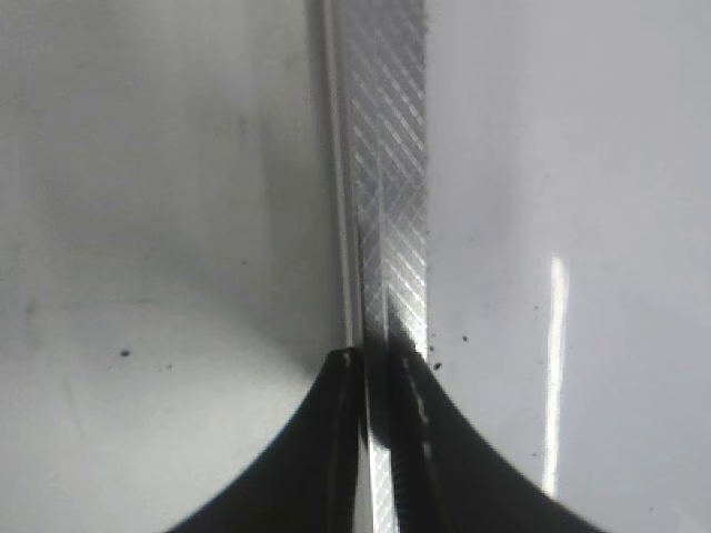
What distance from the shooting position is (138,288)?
10.5cm

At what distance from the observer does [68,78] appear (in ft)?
0.302

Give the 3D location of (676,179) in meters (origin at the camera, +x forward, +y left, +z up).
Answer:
(0.129, -0.075, 0.016)

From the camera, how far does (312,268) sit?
0.113m

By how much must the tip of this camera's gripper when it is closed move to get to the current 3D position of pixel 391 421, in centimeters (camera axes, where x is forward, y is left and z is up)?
(-1.4, -0.4, 0.2)

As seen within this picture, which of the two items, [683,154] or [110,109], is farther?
[683,154]

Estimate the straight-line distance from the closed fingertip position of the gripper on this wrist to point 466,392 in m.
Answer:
0.026

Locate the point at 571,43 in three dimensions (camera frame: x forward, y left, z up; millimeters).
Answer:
(113, -44, 42)

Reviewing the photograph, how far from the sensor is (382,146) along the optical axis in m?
0.104

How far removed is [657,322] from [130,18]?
137mm

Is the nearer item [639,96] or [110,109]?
[110,109]

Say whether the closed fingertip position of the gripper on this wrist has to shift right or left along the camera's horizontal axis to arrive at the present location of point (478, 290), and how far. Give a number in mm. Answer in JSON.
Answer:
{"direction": "right", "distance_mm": 25}

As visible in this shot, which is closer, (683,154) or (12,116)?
(12,116)

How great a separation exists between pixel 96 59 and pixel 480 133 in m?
0.072

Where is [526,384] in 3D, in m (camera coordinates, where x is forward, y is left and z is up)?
(0.135, -0.042, -0.034)

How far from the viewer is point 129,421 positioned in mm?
113

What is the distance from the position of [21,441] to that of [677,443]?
0.165 m

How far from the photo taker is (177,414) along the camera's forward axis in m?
0.115

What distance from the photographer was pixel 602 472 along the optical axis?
152 mm

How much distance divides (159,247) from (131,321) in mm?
16

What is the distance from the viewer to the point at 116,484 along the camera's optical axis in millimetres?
116

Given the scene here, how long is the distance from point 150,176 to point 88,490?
6.8cm

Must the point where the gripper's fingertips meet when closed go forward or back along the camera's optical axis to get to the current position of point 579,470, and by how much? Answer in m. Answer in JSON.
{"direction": "forward", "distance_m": 0.029}

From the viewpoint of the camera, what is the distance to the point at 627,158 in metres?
0.124

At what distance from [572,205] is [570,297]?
0.022 metres
